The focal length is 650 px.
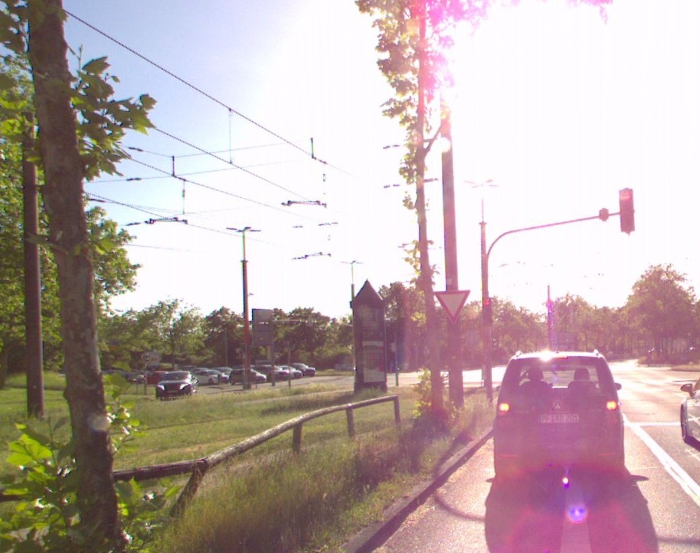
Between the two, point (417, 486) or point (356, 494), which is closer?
point (356, 494)

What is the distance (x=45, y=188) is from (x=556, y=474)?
6219 mm

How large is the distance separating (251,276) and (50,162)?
5306cm

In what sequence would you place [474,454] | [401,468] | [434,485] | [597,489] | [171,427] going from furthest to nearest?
[171,427] > [474,454] > [401,468] > [434,485] > [597,489]

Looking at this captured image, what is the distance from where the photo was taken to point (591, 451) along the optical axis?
7368 millimetres

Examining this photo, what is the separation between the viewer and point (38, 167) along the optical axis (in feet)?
14.9

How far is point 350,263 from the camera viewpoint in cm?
7696

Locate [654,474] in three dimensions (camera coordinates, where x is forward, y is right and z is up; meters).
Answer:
(7.31, 3.75, -2.44)

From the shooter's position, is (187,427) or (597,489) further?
(187,427)

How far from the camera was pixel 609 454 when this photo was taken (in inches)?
286

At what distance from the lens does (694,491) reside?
6145 mm

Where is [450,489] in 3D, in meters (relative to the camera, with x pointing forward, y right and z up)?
(7.39, 1.14, -2.44)

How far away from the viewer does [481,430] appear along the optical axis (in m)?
12.0

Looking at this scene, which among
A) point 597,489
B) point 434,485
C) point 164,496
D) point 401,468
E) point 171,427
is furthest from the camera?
point 171,427

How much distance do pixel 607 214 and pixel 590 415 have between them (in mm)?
10100

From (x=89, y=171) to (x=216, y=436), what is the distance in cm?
1072

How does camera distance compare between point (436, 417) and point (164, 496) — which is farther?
point (436, 417)

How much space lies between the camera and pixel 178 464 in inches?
231

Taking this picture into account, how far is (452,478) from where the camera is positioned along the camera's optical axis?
26.7ft

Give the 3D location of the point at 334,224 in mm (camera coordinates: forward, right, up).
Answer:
(23502, -286, 1701)

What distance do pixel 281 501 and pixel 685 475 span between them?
477 centimetres

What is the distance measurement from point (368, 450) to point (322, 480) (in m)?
2.13

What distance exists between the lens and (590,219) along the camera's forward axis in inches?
655
